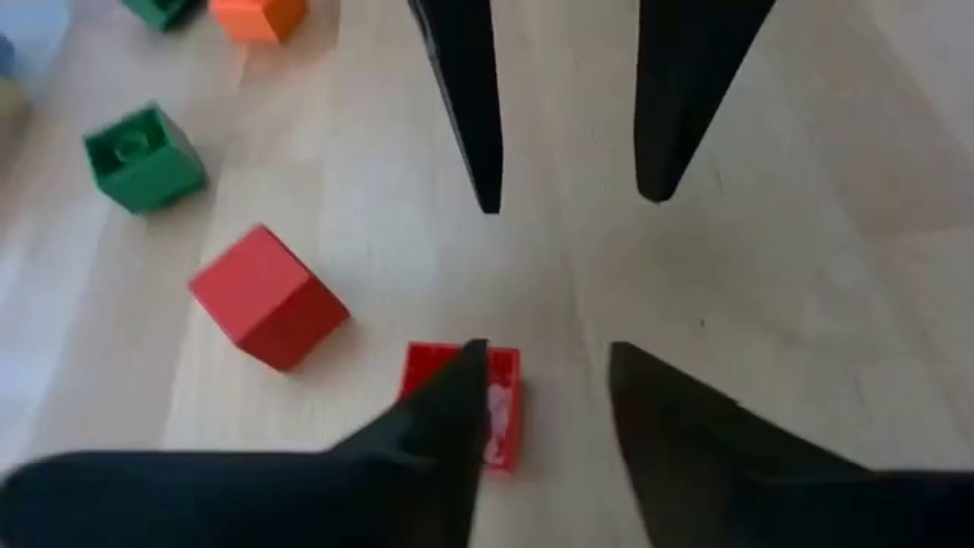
What width must the gripper clear to close on the plain red cube, in m?
around 0.040 metres
